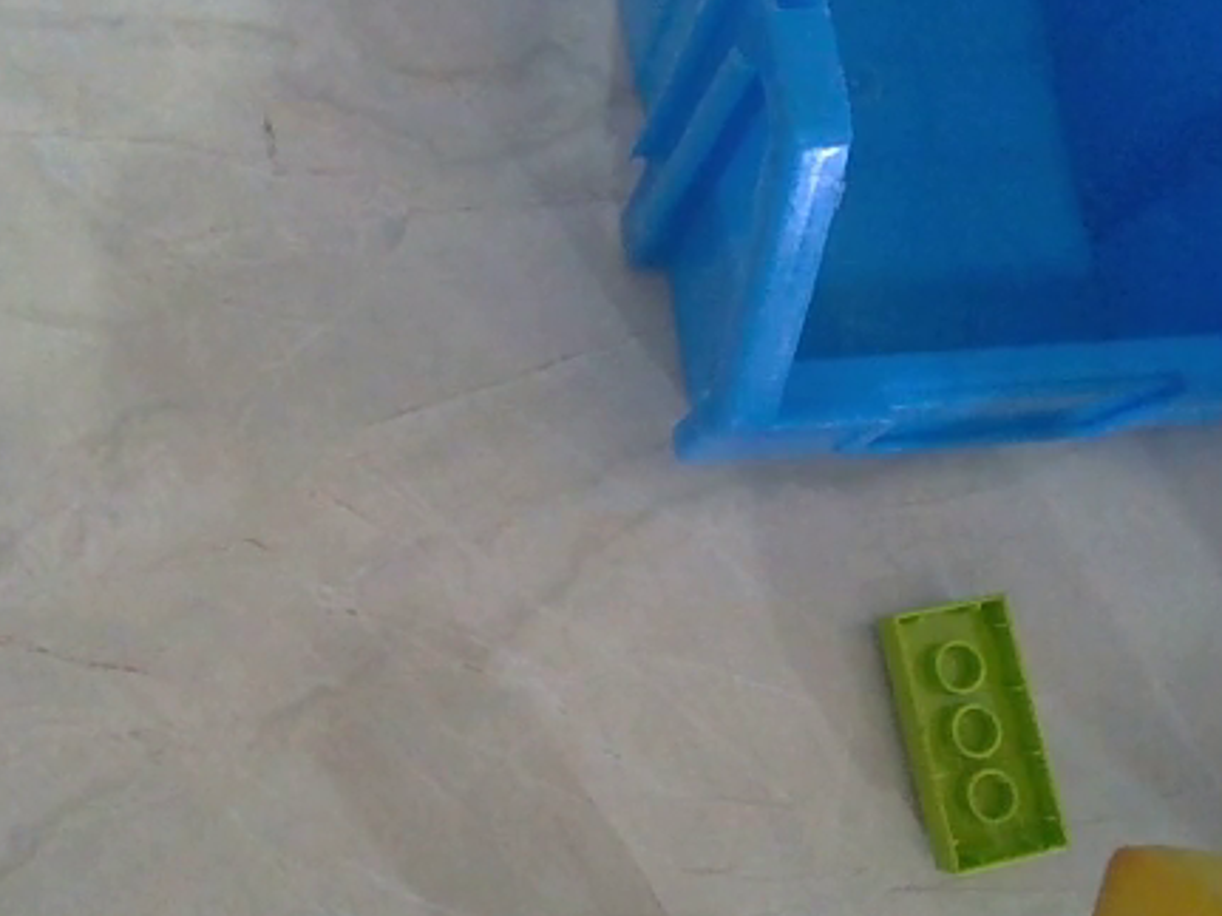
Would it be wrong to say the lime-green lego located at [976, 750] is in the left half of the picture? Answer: yes
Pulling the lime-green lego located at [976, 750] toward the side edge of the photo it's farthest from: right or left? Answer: left
